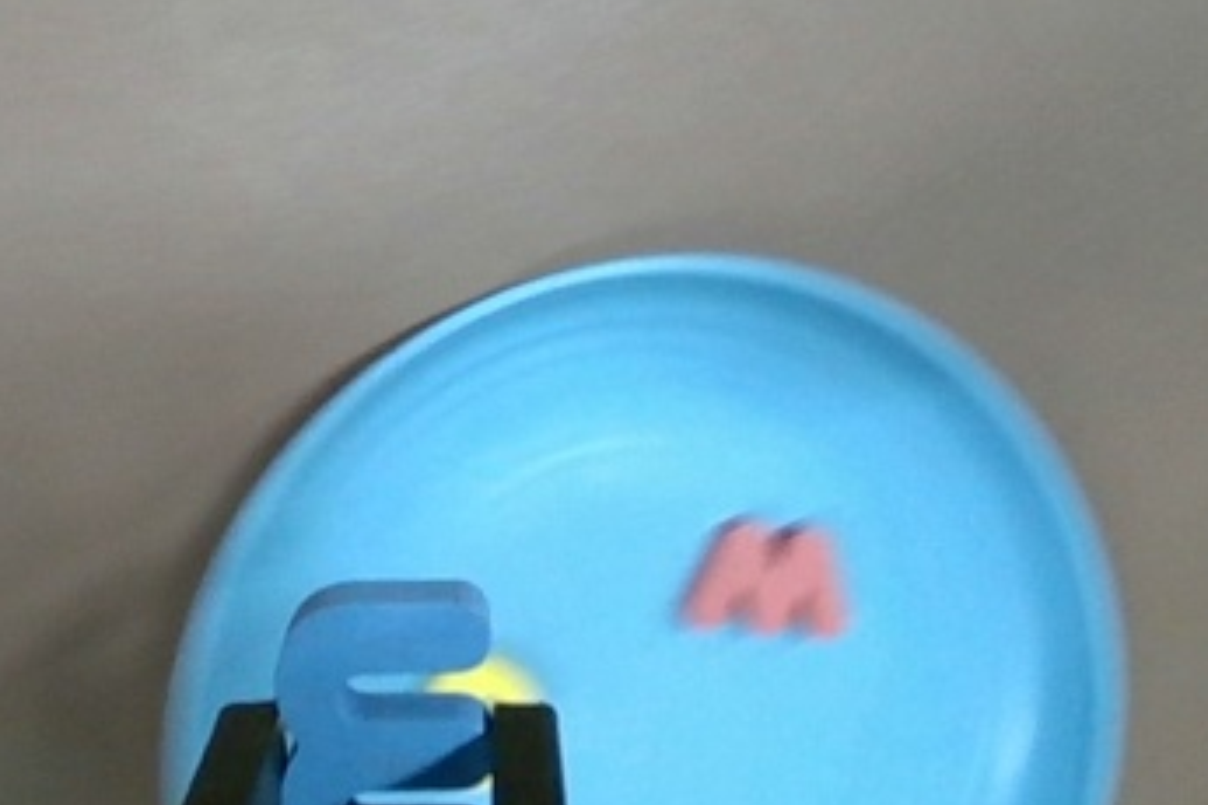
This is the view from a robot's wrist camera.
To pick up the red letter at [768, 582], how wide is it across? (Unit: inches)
1 inch
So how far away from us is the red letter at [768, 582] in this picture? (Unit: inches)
11 inches
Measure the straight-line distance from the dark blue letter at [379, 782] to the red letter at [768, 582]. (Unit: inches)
6 inches
